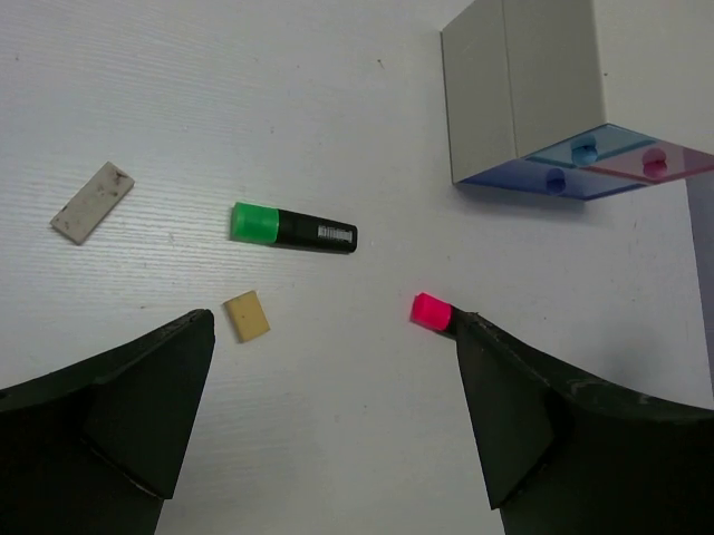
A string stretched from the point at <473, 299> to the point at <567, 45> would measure 23 centimetres.
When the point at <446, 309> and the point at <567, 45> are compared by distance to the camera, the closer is the point at <567, 45>.
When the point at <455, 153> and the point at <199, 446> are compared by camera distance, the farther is the point at <455, 153>.
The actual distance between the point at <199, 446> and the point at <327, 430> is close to 10 centimetres.
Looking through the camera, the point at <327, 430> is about 35 centimetres away.
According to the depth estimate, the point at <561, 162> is 39 centimetres from the camera.
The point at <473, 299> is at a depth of 44 centimetres.
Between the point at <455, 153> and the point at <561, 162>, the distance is 10 centimetres.
